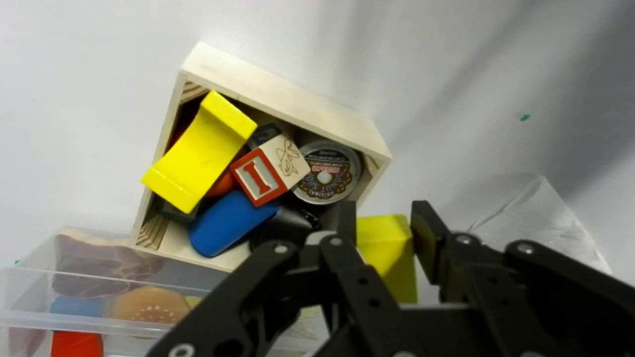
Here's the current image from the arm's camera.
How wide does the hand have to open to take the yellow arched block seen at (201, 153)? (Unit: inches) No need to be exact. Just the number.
1
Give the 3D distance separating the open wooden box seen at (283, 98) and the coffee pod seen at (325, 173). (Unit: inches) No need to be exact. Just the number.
2
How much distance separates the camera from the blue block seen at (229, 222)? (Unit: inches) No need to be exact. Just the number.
9
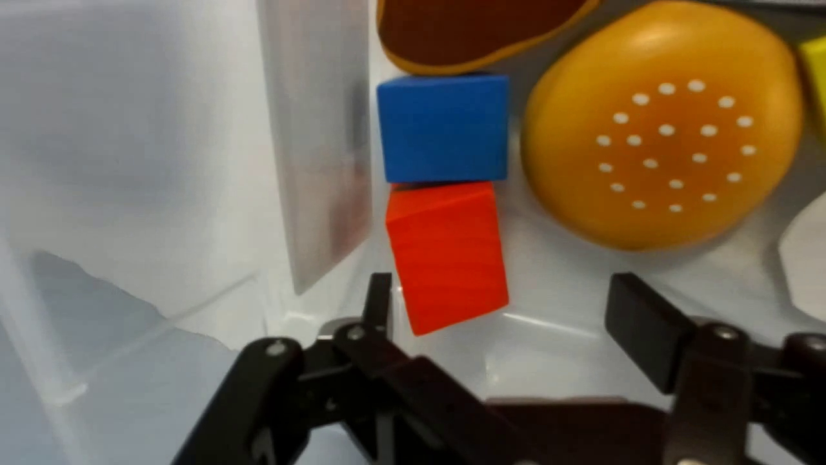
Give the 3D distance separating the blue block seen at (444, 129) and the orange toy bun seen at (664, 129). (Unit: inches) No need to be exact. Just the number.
2
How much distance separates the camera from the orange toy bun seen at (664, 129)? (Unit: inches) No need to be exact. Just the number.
5
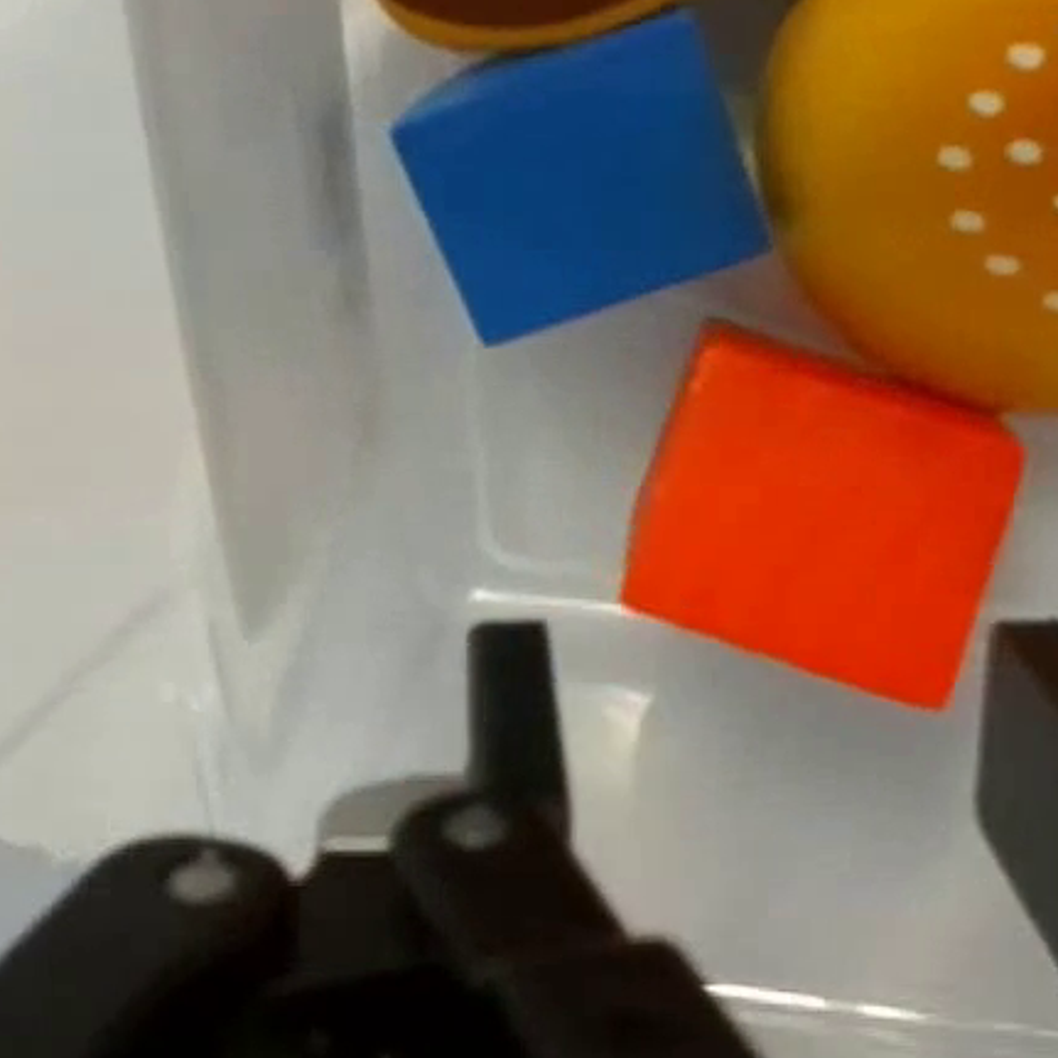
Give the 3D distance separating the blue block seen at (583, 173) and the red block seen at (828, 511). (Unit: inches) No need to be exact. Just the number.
2
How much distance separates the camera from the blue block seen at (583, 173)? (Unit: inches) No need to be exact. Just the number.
8
